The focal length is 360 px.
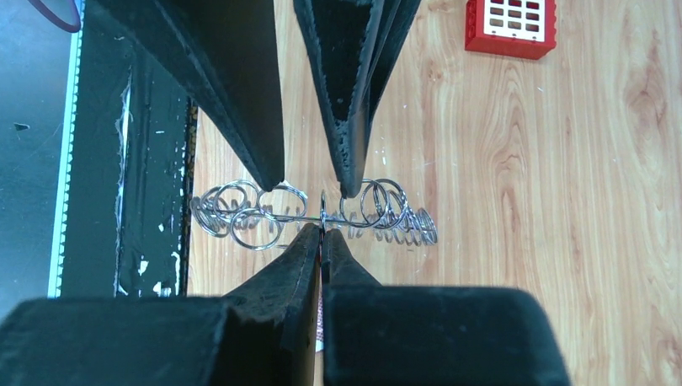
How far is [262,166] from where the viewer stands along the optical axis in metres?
0.122

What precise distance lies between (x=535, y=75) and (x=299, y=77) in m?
0.294

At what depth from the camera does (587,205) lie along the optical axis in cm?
43.6

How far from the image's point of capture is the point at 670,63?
0.471 m

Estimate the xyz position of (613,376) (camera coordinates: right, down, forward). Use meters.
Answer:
(0.311, 0.209, 0.414)

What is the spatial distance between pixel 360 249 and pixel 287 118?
6.69 inches

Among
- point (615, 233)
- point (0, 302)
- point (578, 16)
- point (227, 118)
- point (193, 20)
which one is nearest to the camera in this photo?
point (193, 20)

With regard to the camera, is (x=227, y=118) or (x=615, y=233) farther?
(x=615, y=233)

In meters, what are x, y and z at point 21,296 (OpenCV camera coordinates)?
(-0.325, 0.105, 0.360)

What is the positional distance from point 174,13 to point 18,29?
46.7cm

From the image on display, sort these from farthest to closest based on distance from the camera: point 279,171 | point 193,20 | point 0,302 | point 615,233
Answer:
1. point 615,233
2. point 0,302
3. point 279,171
4. point 193,20

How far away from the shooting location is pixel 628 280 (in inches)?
16.92

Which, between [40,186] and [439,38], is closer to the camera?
[40,186]

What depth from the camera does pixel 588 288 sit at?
0.424 m

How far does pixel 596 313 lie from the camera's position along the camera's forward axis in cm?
42.1

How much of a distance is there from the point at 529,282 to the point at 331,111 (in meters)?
0.409

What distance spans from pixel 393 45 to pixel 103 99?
0.394 meters

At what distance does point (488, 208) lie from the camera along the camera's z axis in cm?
42.3

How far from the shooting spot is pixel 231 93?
0.327 feet

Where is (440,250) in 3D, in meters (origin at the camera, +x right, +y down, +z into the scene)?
(0.113, 0.065, 0.411)

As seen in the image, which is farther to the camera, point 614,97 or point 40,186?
point 614,97

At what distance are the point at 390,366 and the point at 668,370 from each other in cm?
57.4

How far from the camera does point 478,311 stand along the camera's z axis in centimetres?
3.3
